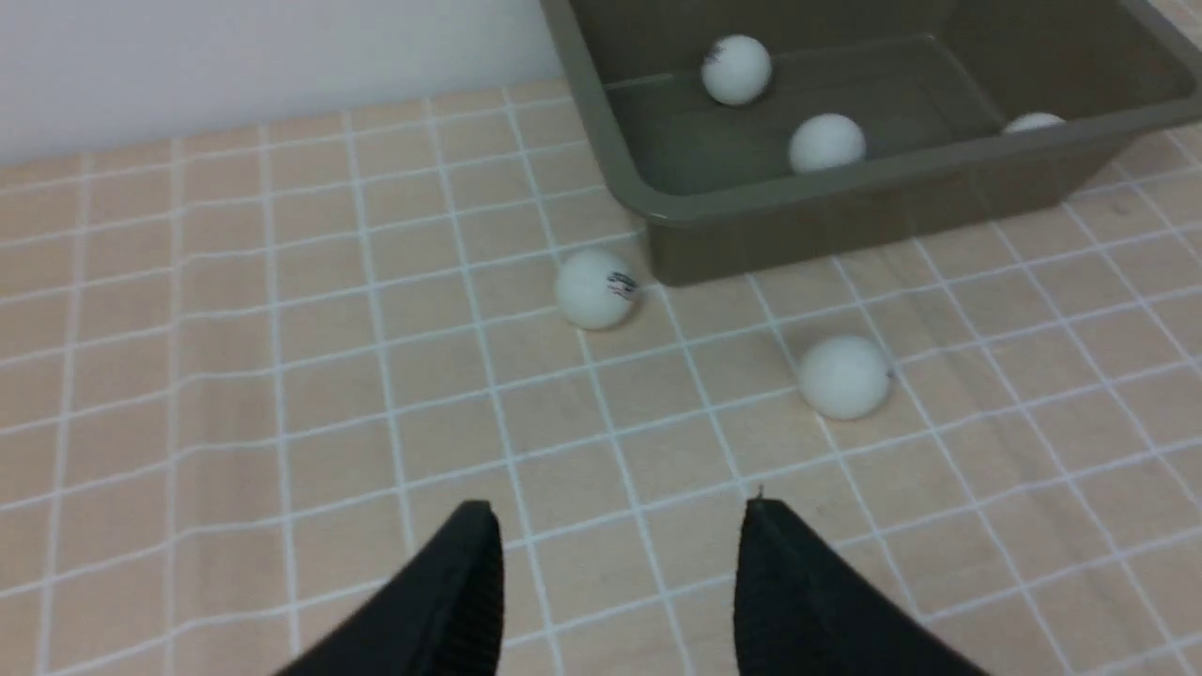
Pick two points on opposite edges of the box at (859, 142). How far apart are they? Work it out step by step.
Physical span ≈ 24.5 cm
Edge pixels: (591, 142), (1129, 142)
Span in the image = 1129 - 591 = 538 px
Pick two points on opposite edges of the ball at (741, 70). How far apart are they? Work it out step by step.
Physical span ≈ 4.1 cm
Edge pixels: (701, 70), (771, 70)
Span in the image = 771 - 701 = 70 px
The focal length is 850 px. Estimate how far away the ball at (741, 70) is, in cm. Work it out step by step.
Depth = focal length * physical span / span in the image = 850 * 4.1 / 70 = 49.8 cm
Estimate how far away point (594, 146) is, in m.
0.369
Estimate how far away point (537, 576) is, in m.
0.346
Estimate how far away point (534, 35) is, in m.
0.516
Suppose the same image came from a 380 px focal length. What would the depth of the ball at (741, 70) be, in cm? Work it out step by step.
Depth = focal length * physical span / span in the image = 380 * 4.1 / 70 = 22.3 cm
